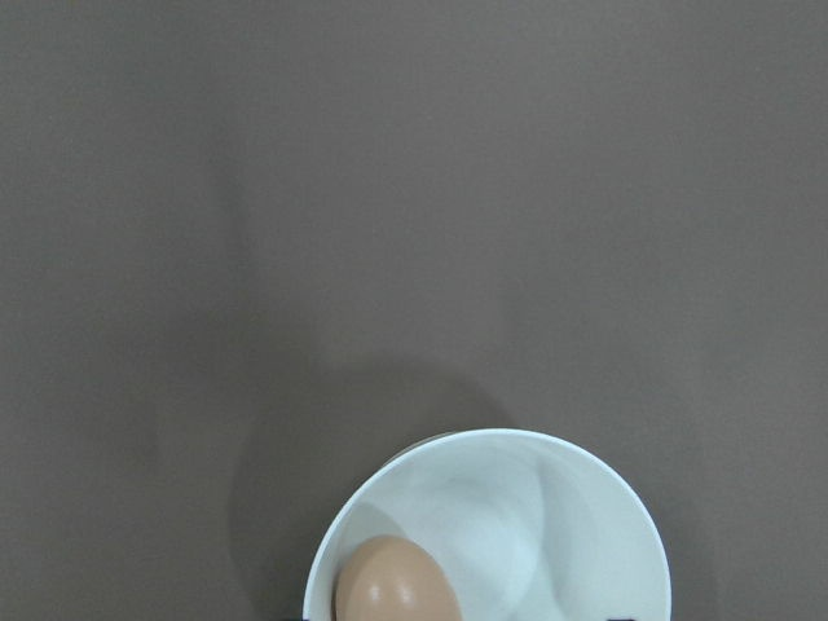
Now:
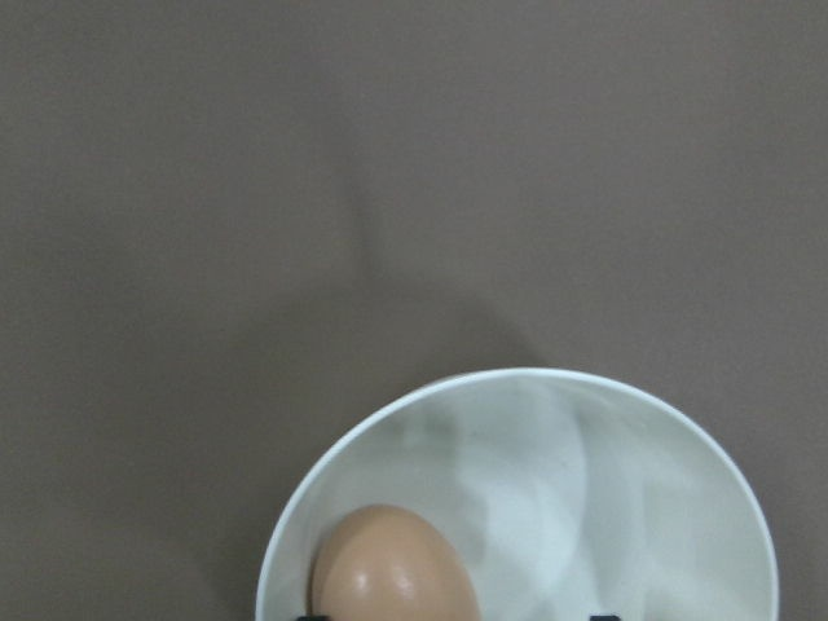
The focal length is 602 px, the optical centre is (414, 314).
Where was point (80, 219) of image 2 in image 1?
[168, 318]
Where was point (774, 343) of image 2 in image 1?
[681, 413]
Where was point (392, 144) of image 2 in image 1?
[399, 265]
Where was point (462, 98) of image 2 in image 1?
[450, 234]
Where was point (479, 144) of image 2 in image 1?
[461, 266]
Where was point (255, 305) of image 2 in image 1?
[294, 382]
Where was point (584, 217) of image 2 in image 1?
[538, 319]
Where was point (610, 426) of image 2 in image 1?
[557, 475]
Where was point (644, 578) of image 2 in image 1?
[584, 592]
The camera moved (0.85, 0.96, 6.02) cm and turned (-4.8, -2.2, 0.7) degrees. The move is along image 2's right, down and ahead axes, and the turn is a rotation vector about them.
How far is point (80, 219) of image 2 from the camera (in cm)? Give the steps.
Match in image 1: (168, 318)
Lens distortion: small
Without the rotation = (168, 318) rotated by (4.8, 2.2, -0.7) degrees = (194, 271)
Parallax in x = 194 - 80 = 114 px
Pixels from centre = 194 - 414 = -220 px
Depth = (focal length * move right - pixels from centre * move ahead) / parallax = (602 * 0.85 - (-220) * 6.02) / 114 = (511.7 - (-1324.4)) / 114 = 1836.1 / 114 = 16.1 cm
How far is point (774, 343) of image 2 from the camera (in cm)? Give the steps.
Match in image 1: (681, 413)
Lens distortion: small
Without the rotation = (681, 413) rotated by (4.8, 2.2, -0.7) degrees = (707, 360)
Parallax in x = 707 - 774 = -67 px
Pixels from centre = 707 - 414 = 293 px
Depth = (focal length * move right - pixels from centre * move ahead) / parallax = (602 * 0.85 - 293 * 6.02) / (-67) = (511.7 - 1763.86) / (-67) = -1252.16 / (-67) = 18.7 cm
